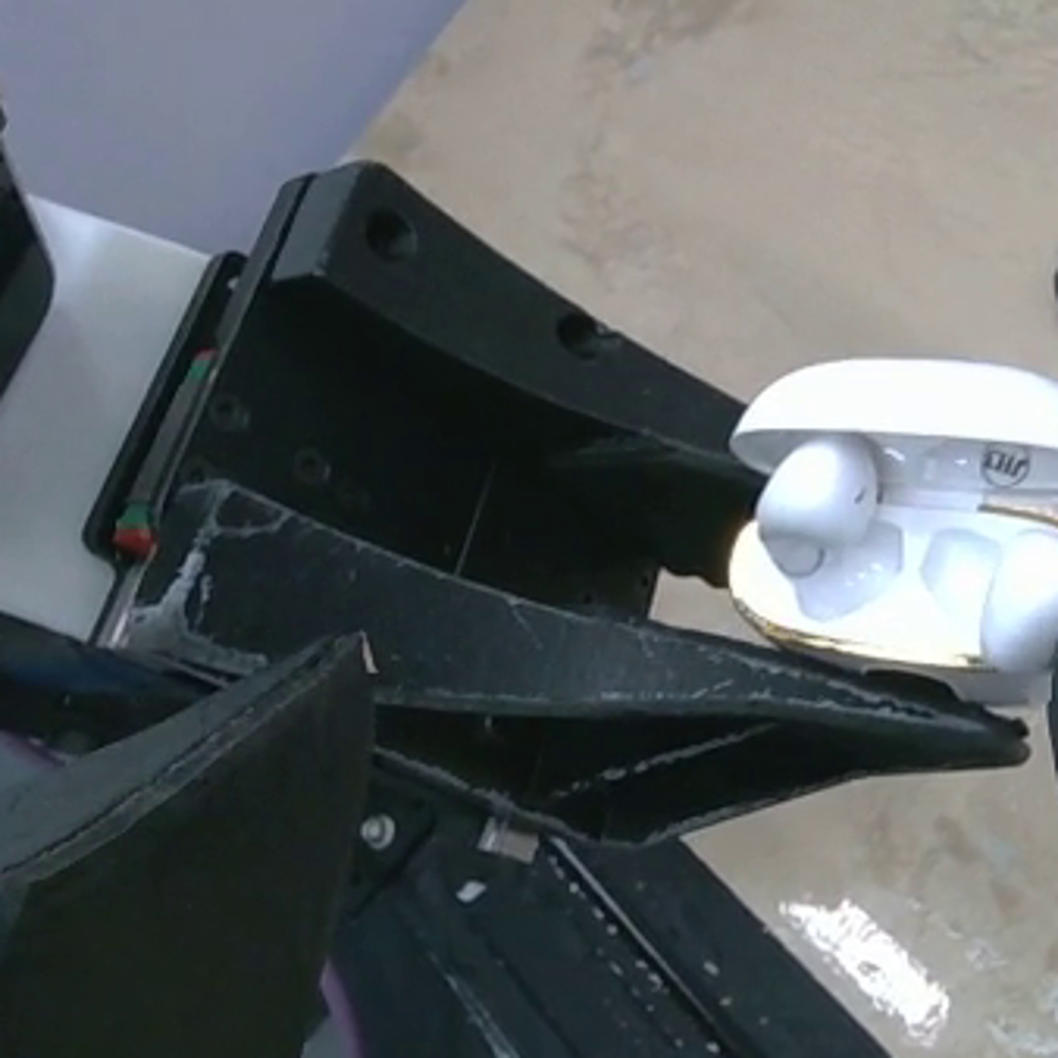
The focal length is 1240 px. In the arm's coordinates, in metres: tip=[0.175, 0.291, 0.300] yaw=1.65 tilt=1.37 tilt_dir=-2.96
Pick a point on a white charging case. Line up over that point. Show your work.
White charging case: at (981, 446)
Where the gripper would land: (801, 720)
Offset right in the image ~ 0.033 m
Offset up in the image ~ 0.027 m
Image right, in the arm's axes = (cos(yaw), sin(yaw)) = (cos(1.65), sin(1.65)) = (-0.079, 0.997)
Image up, in the arm's axes = (-sin(yaw), cos(yaw)) = (-0.997, -0.079)
Move = offset right * image right + offset up * image up = 0.033 * (-0.079, 0.997) + 0.027 * (-0.997, -0.079) = (-0.030, 0.031) m
Target = tip + move = (0.175, 0.291) + (-0.030, 0.031) = (0.145, 0.322) m
Length of the move = sqrt((-0.030)**2 + 0.031**2) = 0.043 m
Lined up before the move (within 0.02 m)? 0.043 >= 0.02, so no
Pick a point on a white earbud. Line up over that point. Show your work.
White earbud: at (1050, 586)
Where the gripper would land: (801, 720)
Offset right in the image ~ 0.037 m
Offset up in the image ~ 0.012 m
Image right, in the arm's axes = (cos(yaw), sin(yaw)) = (cos(1.65), sin(1.65)) = (-0.079, 0.997)
Image up, in the arm's axes = (-sin(yaw), cos(yaw)) = (-0.997, -0.079)
Move = offset right * image right + offset up * image up = 0.037 * (-0.079, 0.997) + 0.012 * (-0.997, -0.079) = (-0.015, 0.036) m
Target = tip + move = (0.175, 0.291) + (-0.015, 0.036) = (0.160, 0.327) m
Length of the move = sqrt((-0.015)**2 + 0.036**2) = 0.039 m
Lined up before the move (within 0.02 m)? 0.039 >= 0.02, so no
